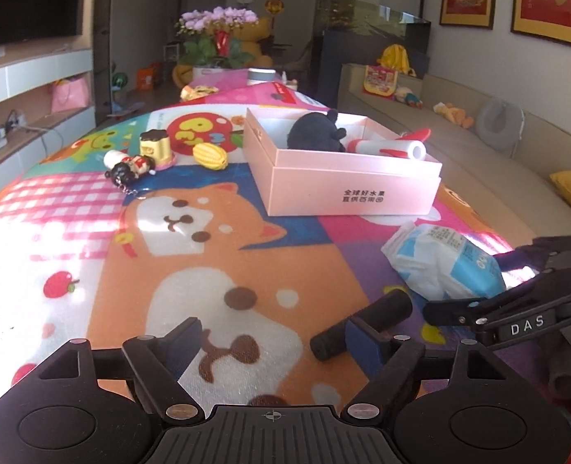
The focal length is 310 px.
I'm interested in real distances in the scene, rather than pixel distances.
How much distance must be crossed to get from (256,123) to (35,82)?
202.6 cm

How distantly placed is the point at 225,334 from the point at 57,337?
0.115 m

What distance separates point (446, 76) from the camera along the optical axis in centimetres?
204.6

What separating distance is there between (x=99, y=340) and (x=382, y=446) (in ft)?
0.580

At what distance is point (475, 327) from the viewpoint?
0.154 metres

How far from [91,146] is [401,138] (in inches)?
17.87

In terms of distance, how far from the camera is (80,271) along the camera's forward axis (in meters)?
0.204

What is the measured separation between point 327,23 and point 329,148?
8.485 ft

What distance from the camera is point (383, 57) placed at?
7.005 ft

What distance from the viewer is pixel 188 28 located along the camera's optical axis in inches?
47.75

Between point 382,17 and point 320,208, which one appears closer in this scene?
point 320,208

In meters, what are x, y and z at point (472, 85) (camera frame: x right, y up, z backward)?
(1.384, 1.089, -1.768)

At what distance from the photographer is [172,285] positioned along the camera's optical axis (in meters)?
0.209

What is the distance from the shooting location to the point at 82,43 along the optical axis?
1798mm

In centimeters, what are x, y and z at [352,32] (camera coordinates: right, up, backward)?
(56.8, 166.7, -213.0)

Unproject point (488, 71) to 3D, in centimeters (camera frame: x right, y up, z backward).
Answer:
(143.4, 114.4, -159.8)

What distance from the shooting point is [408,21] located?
7.370 feet

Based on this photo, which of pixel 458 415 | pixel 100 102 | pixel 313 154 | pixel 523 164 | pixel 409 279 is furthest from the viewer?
pixel 100 102

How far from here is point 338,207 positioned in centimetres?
31.0

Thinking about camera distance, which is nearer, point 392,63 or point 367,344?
point 367,344

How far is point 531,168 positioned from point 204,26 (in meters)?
1.750

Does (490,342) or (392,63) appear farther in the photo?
(392,63)

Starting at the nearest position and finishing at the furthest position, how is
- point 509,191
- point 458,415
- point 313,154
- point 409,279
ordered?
point 458,415 < point 409,279 < point 313,154 < point 509,191
